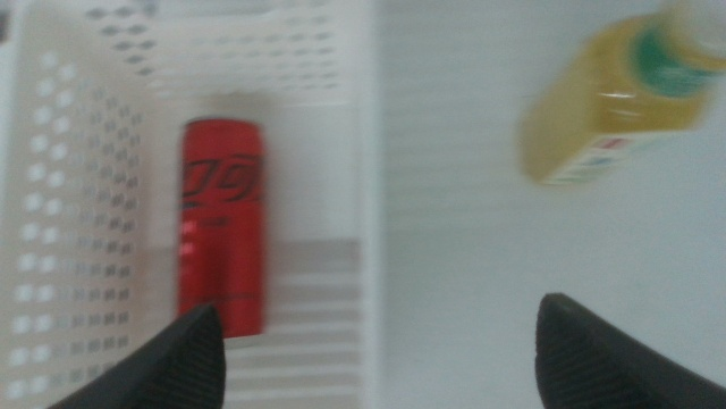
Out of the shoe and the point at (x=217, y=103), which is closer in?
Shoe not visible

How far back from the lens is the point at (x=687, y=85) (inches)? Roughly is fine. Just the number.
9

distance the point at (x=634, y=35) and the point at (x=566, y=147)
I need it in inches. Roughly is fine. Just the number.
4

